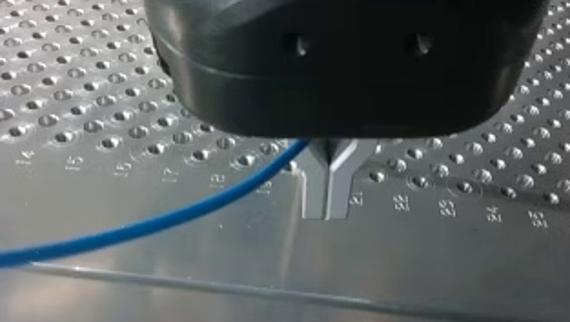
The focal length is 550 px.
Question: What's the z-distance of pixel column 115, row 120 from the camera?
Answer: Roughly 10.1in.

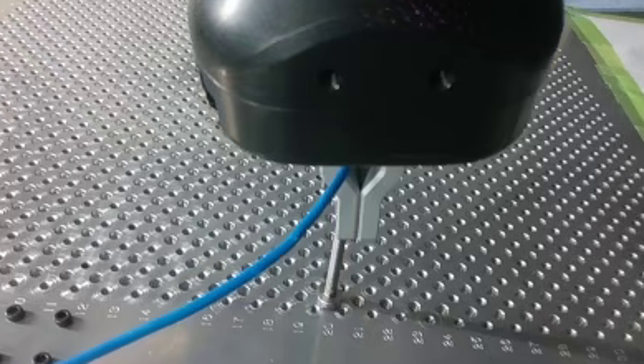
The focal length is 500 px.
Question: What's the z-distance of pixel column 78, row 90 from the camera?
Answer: Roughly 20.0in.

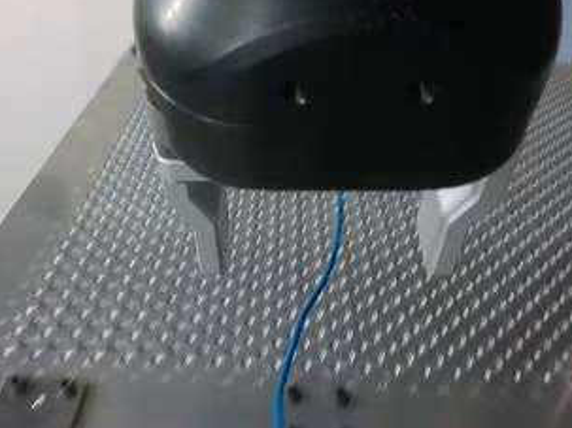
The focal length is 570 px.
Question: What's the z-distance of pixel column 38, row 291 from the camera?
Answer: Roughly 17.0in.

